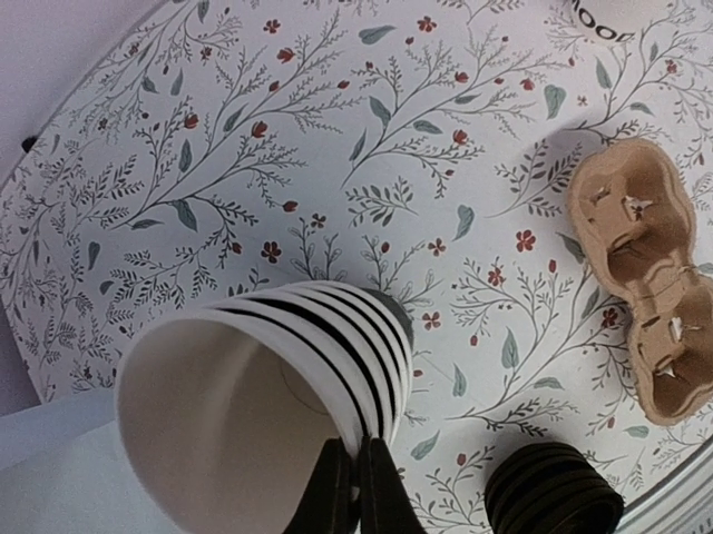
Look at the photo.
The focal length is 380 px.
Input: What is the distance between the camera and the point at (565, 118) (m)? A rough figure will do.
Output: Roughly 0.26 m
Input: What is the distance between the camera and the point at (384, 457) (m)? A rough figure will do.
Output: Roughly 0.08 m
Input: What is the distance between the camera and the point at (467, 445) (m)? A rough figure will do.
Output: Roughly 0.27 m
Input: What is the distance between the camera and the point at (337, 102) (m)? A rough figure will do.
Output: Roughly 0.29 m
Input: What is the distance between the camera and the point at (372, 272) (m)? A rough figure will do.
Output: Roughly 0.28 m
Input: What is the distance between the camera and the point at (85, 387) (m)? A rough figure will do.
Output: Roughly 0.34 m
